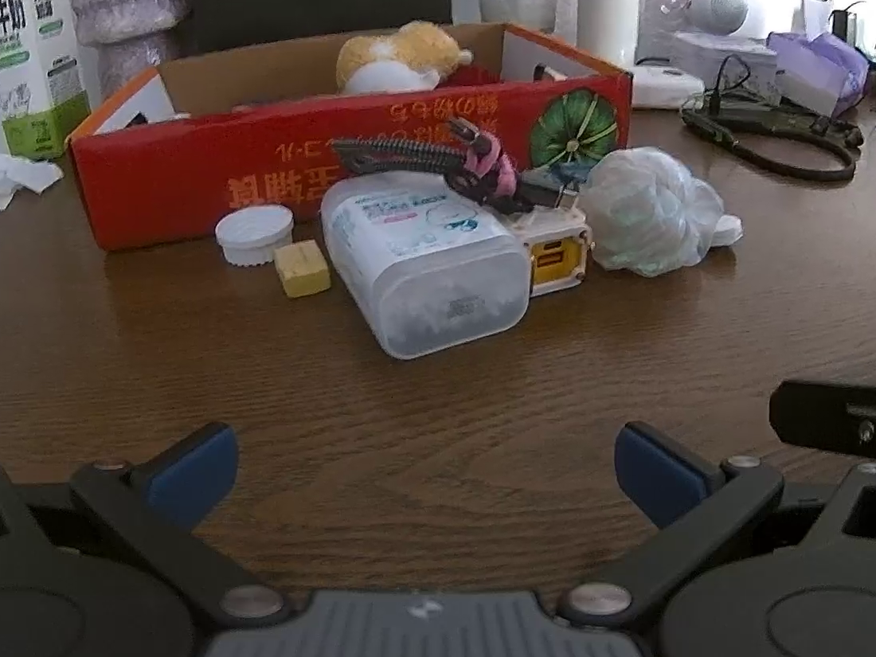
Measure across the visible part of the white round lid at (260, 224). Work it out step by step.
True span: about 4.1 cm
Edges: (215, 236), (292, 217)
Apparent span = sqrt((292 - 215)^2 + (236 - 217)^2) = 79 px
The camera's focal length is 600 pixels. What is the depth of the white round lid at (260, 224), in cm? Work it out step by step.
Depth = focal length * true span / apparent span = 600 * 4.1 / 79 = 31.1 cm
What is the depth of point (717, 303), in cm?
25.2
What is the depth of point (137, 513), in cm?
7.5
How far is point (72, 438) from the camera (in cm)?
19.3
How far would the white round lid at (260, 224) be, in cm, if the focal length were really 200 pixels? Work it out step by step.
Depth = focal length * true span / apparent span = 200 * 4.1 / 79 = 10.4 cm
